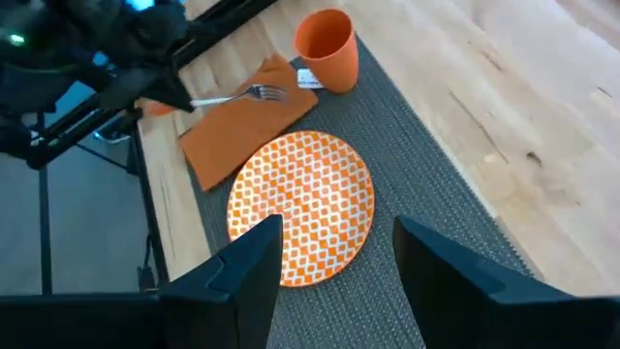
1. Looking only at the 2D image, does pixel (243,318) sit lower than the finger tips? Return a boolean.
True
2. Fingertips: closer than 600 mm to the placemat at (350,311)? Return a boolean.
True
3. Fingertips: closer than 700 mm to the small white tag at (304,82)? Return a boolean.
True
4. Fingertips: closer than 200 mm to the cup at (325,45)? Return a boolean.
False
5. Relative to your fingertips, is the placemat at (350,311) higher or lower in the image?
Lower
